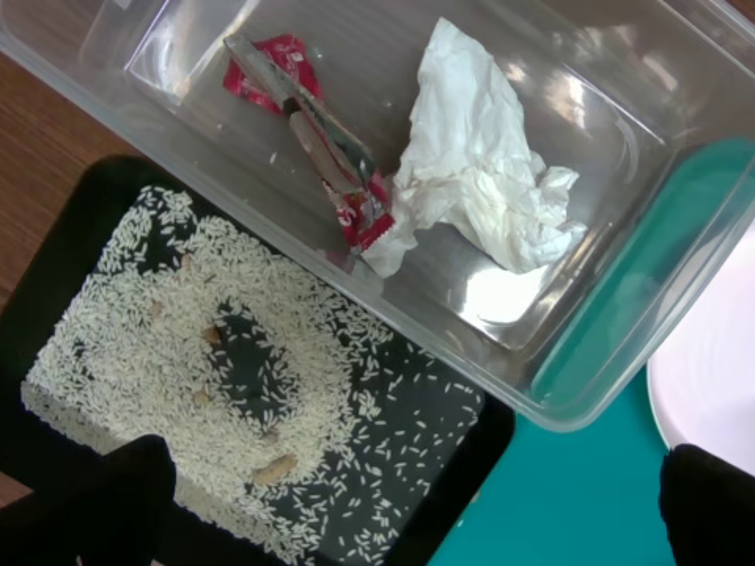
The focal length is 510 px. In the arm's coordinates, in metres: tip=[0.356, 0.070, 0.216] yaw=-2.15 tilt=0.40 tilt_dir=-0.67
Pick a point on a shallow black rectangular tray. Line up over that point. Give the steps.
Shallow black rectangular tray: pixel (30, 316)
Where the gripper would land: (404, 319)
Offset right in the image ≈ -0.220 m
Offset up in the image ≈ 0.001 m
Image right, in the arm's axes = (cos(yaw), sin(yaw)) = (cos(-2.15), sin(-2.15)) = (-0.547, -0.837)
Image up, in the arm's axes = (-sin(yaw), cos(yaw)) = (0.837, -0.547)
Move = offset right × image right + offset up × image up = -0.220 × (-0.547, -0.837) + 0.001 × (0.837, -0.547) = (0.121, 0.184) m
Target = tip + move = (0.356, 0.070) + (0.121, 0.184) = (0.477, 0.254) m
Length of the move = √(0.121² + 0.184²) = 0.220 m
Lined up already (within 0.02 m)? 0.220 ≥ 0.02, so no
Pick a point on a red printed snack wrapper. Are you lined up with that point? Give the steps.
Red printed snack wrapper: pixel (362, 214)
Where the gripper would land: (404, 319)
Offset right in the image ≈ -0.024 m
Offset up in the image ≈ 0.061 m
Image right, in the arm's axes = (cos(yaw), sin(yaw)) = (cos(-2.15), sin(-2.15)) = (-0.547, -0.837)
Image up, in the arm's axes = (-sin(yaw), cos(yaw)) = (0.837, -0.547)
Move = offset right × image right + offset up × image up = -0.024 × (-0.547, -0.837) + 0.061 × (0.837, -0.547) = (0.064, -0.013) m
Target = tip + move = (0.356, 0.070) + (0.064, -0.013) = (0.420, 0.057) m
Length of the move = √(0.064² + (-0.013)²) = 0.065 m
Lined up (within 0.02 m)? 0.065 ≥ 0.02, so no
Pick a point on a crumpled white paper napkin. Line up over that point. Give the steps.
Crumpled white paper napkin: pixel (482, 175)
Where the gripper would land: (404, 319)
Offset right in the image ≈ 0.038 m
Offset up in the image ≈ 0.081 m
Image right, in the arm's axes = (cos(yaw), sin(yaw)) = (cos(-2.15), sin(-2.15)) = (-0.547, -0.837)
Image up, in the arm's axes = (-sin(yaw), cos(yaw)) = (0.837, -0.547)
Move = offset right × image right + offset up × image up = 0.038 × (-0.547, -0.837) + 0.081 × (0.837, -0.547) = (0.047, -0.076) m
Target = tip + move = (0.356, 0.070) + (0.047, -0.076) = (0.403, -0.006) m
Length of the move = √(0.047² + (-0.076)²) = 0.089 m
Lined up already (within 0.02 m)? 0.089 ≥ 0.02, so no
